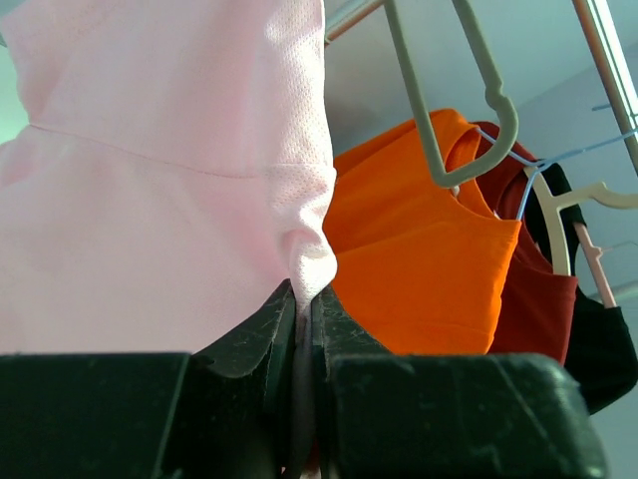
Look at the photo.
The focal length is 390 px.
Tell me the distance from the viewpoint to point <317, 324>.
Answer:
about 9.8 centimetres
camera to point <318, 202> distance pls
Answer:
about 12.5 centimetres
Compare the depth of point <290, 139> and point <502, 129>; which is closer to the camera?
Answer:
point <290, 139>
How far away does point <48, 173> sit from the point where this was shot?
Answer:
about 18.9 centimetres
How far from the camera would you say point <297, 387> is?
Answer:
about 9.8 centimetres
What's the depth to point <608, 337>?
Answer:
about 42.7 centimetres
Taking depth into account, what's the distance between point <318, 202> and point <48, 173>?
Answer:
about 15.0 centimetres
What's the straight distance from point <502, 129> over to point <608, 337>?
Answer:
about 31.2 centimetres
